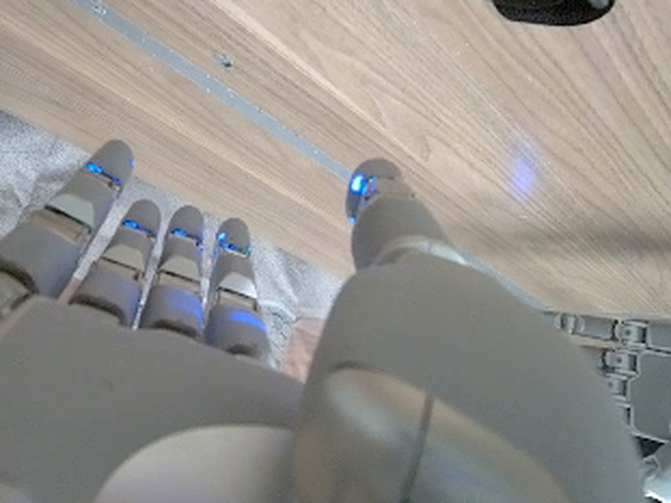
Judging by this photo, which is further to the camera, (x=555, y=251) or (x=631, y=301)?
(x=631, y=301)

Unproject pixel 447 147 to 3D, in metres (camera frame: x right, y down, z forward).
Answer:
(0.080, -0.073, 0.368)

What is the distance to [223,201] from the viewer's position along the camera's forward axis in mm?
581

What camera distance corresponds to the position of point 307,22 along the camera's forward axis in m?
0.27

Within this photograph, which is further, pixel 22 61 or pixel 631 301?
pixel 631 301

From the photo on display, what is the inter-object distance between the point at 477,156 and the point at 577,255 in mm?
209

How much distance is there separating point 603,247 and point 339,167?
0.26m

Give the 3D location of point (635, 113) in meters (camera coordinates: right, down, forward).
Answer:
(0.169, -0.075, 0.302)

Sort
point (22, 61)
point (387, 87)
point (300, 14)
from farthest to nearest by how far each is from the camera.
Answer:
point (22, 61) → point (387, 87) → point (300, 14)

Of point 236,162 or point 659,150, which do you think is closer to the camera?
point 659,150

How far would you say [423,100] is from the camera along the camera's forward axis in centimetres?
31.9

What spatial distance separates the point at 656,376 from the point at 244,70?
17.81 inches

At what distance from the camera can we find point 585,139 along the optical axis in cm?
33.2

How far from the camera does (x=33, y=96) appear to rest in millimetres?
404

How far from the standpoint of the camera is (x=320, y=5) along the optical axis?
0.25 metres

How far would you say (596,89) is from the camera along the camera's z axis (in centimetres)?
28.6

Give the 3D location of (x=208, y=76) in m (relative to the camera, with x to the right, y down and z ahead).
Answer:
(-0.094, -0.118, 0.330)

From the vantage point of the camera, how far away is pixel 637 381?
50.8 centimetres

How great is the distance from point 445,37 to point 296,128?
0.15 meters

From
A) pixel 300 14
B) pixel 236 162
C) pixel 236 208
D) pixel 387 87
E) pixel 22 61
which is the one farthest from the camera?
pixel 236 208

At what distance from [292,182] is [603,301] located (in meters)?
0.42

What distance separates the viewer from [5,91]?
1.329 ft

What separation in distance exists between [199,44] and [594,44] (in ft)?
0.73
